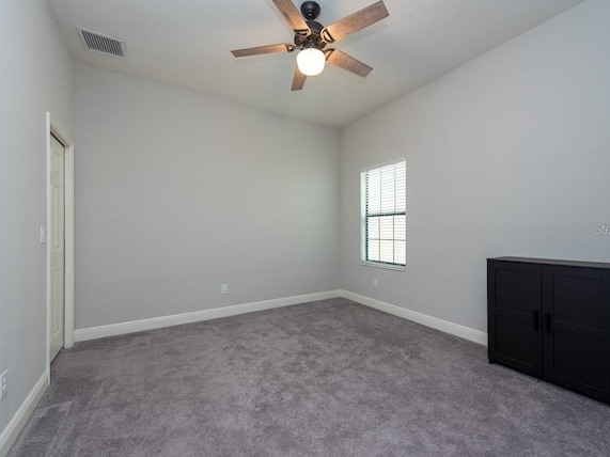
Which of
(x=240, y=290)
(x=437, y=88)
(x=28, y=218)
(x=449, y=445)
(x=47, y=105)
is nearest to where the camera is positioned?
(x=449, y=445)

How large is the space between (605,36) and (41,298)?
4598 mm

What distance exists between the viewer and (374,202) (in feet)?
14.9

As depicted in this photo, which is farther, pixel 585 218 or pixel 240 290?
pixel 240 290

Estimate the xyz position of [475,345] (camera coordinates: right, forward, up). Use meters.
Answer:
(1.73, 2.99, -1.18)

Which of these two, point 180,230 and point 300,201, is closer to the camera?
point 180,230

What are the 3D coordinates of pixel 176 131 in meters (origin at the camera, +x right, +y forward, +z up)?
(-1.59, 3.82, 1.20)

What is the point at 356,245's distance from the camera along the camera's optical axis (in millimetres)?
4841

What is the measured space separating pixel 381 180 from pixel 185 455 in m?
3.79

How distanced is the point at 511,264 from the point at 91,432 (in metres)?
3.16

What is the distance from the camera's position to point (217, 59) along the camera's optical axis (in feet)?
10.4

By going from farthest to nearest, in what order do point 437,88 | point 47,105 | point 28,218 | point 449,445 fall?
point 437,88
point 47,105
point 28,218
point 449,445

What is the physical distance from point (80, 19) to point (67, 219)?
184 centimetres

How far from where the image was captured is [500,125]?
112 inches

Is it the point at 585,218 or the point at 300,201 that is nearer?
the point at 585,218

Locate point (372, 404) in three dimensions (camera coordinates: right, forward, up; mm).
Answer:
(462, 2044, -1198)

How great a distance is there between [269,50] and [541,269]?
2.70 meters

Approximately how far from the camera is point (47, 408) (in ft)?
6.83

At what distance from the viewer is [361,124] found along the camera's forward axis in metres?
4.72

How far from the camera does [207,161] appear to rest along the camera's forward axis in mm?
4020

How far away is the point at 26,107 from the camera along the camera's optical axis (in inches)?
80.7

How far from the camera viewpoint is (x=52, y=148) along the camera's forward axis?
2830mm

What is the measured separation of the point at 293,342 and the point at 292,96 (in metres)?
3.04
